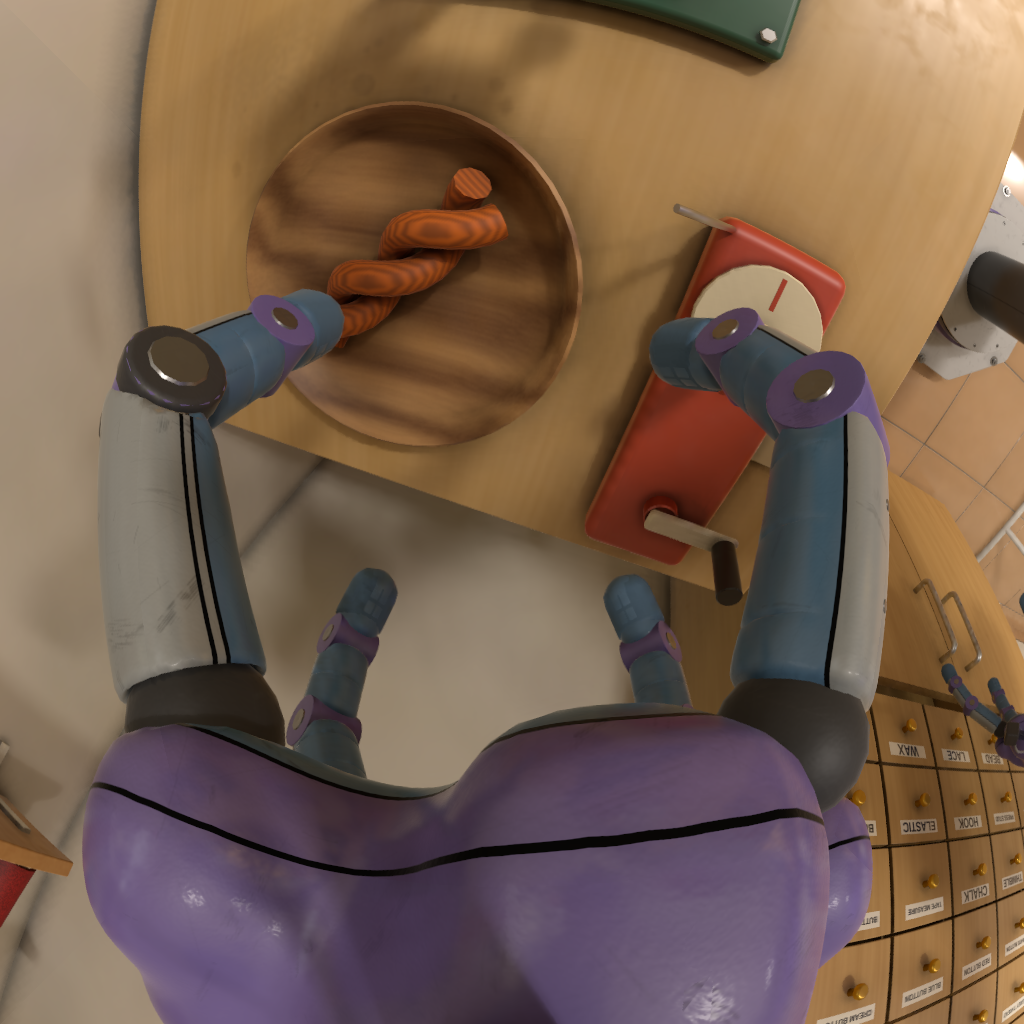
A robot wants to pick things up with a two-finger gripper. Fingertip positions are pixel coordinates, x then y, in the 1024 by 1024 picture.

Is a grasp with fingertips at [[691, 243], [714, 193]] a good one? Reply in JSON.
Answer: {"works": true}

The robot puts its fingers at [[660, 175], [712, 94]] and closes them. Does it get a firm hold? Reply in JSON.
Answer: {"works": false, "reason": "misses"}

